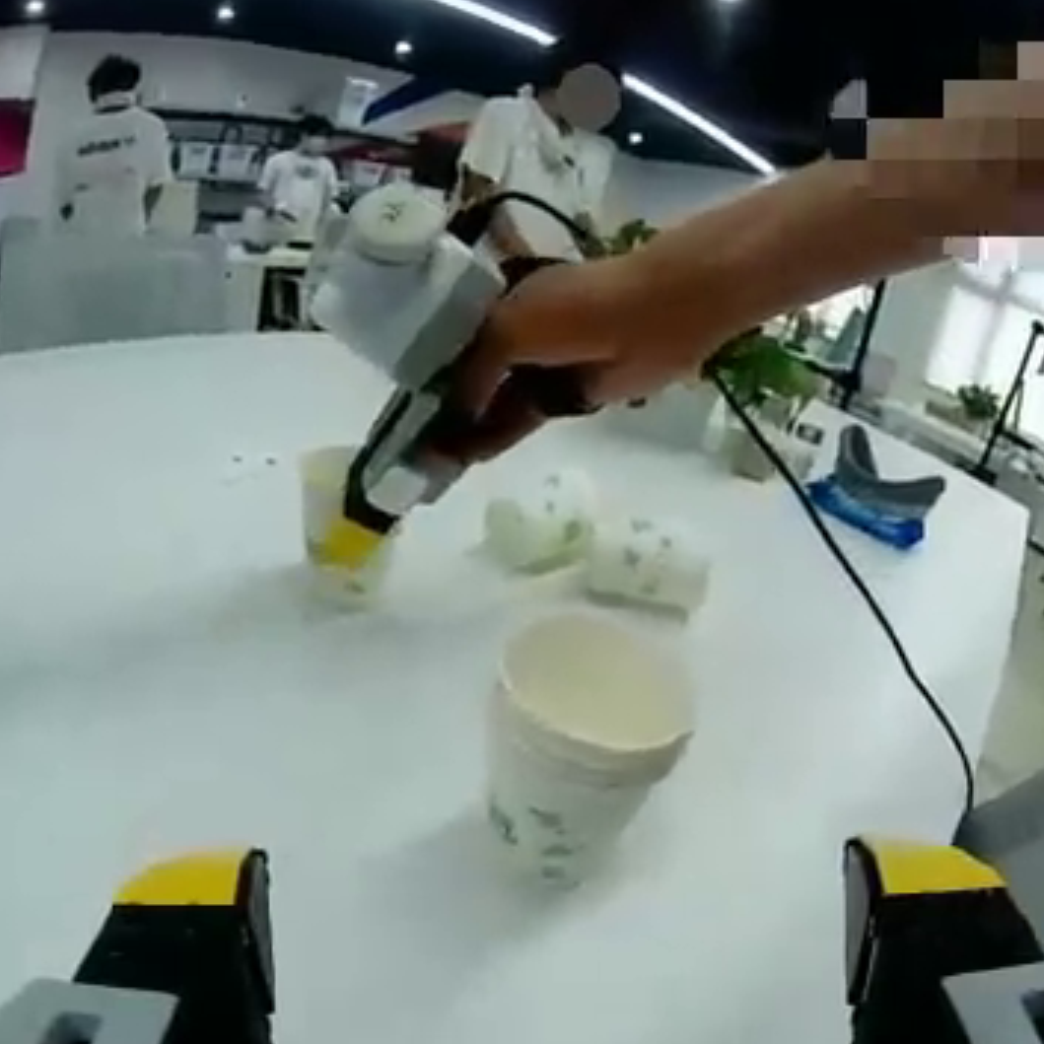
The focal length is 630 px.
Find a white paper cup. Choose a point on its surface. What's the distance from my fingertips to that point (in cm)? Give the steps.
Where the fingertips would meet: at (542, 801), depth ~ 12.4 cm
White paper cup: at (646, 563), depth ~ 44.1 cm
Ahead = object depth - fingertip depth = 44.1 - 12.4 = 31.7 cm
Right of the fingertips ~ 6.8 cm
Down from the fingertips ~ -4.8 cm
Total distance = sqrt(ahead**2 + right**2 + down**2) = sqrt(31.7**2 + 6.8**2 + (-4.8)**2) = 32.8 cm
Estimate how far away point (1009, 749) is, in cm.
175.9
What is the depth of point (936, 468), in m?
1.470
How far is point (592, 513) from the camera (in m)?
0.481
